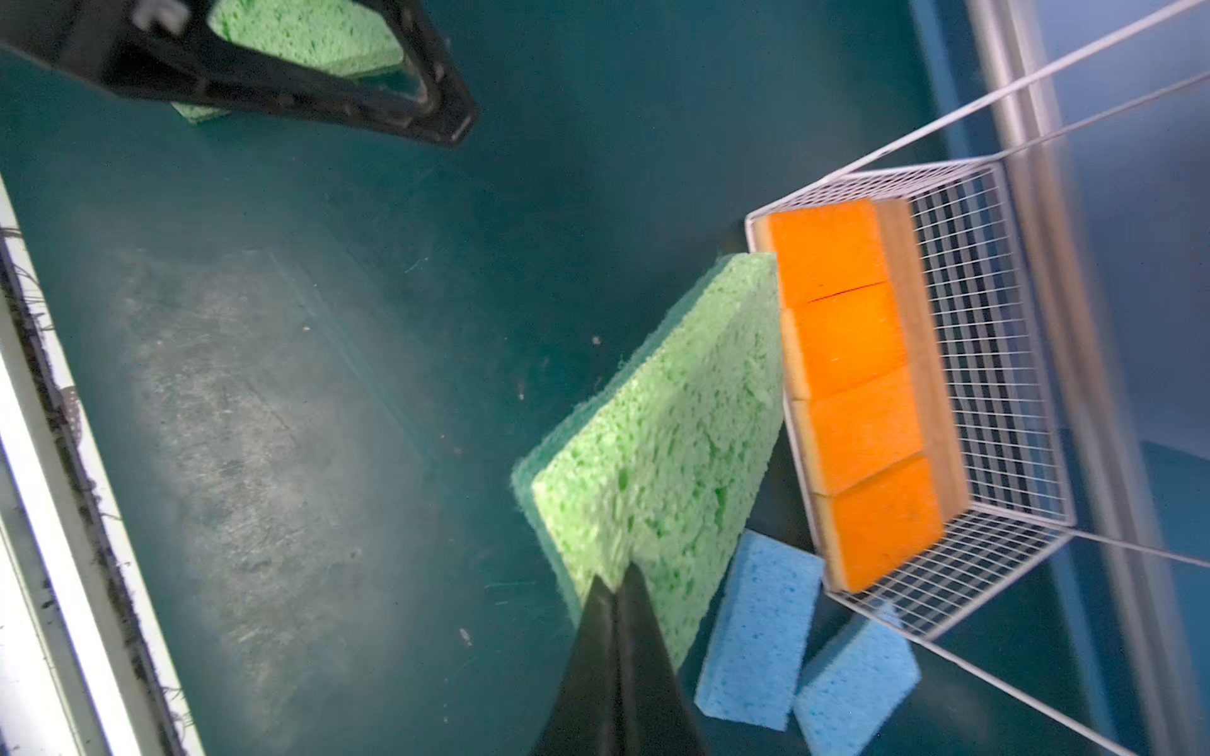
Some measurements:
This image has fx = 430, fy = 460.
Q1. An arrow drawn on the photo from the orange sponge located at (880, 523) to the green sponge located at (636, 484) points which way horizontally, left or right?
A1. left

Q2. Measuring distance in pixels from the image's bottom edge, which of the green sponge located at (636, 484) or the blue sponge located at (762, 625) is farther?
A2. the green sponge

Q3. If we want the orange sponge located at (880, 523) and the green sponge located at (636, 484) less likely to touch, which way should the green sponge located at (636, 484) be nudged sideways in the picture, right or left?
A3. left

